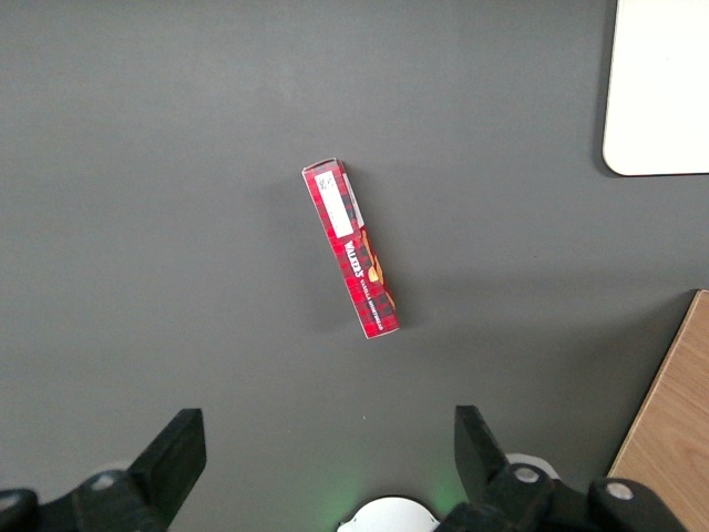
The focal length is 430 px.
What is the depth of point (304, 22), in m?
0.53
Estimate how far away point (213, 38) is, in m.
0.54
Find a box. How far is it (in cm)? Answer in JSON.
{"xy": [350, 248], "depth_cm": 48.9}
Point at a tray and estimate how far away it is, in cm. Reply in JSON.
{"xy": [660, 94], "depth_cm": 52.4}
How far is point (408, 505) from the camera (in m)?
0.68
